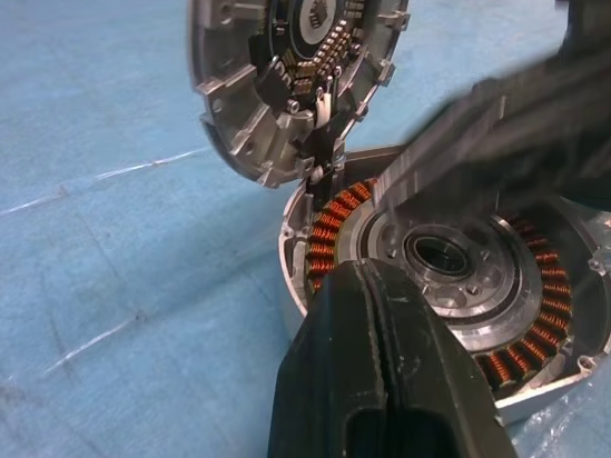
Q1. The lid at pixel (287,65) — depth? Round it. Use a full sentence.
A1. From the lens, the lid at pixel (287,65) is about 11 centimetres away.

Q2. Which is the more distant of the housing at pixel (455,288) and point (209,171)? Use a full sentence.
A2. From the camera's viewpoint, the farther of the housing at pixel (455,288) and point (209,171) is point (209,171).

Q3. What's the range from the camera to point (465,292)? Round it. Use a full sentence.
A3. In this image, the depth of point (465,292) is roughly 12 centimetres.

Q4. From this vantage point, how far off is point (299,394)? Round it. Tell me briefly.
A4. From the lens, point (299,394) is about 6 centimetres away.

Q5. Estimate the distance between the camera and point (145,251). Round it. Tell me briefly.
A5. The z-distance from the camera to point (145,251) is 16 centimetres.

